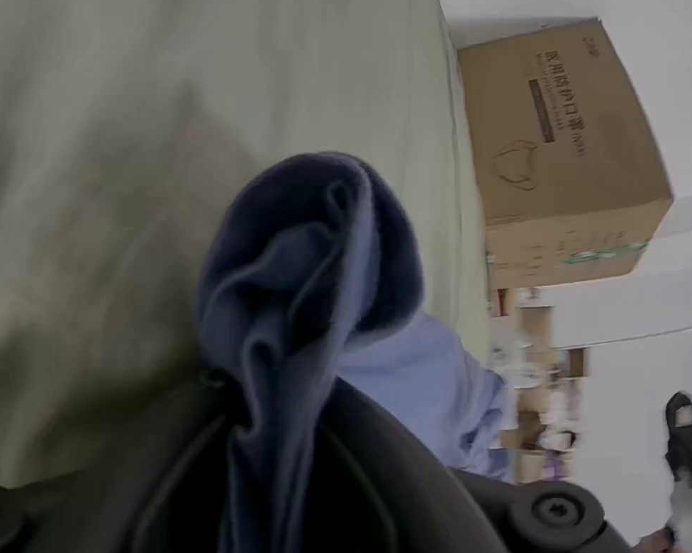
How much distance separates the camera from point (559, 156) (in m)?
0.91

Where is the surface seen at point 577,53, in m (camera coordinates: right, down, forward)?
(0.714, -0.587, 0.948)

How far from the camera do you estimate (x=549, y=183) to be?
905 millimetres

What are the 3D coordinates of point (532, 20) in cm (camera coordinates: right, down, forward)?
(59.5, -70.1, 96.2)

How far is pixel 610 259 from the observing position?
102.4 cm

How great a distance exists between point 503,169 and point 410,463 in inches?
40.53

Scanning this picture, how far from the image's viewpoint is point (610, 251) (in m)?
0.98

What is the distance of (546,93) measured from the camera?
0.97 meters

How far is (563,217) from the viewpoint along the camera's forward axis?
0.87m

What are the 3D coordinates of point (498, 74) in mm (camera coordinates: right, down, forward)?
(481, -567, 1058)

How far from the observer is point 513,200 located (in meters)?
0.94

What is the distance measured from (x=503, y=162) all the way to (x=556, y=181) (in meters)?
0.15

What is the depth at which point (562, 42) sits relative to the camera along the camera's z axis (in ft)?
3.22

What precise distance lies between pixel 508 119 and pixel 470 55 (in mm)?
297

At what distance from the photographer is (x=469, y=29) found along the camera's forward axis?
3.363 ft
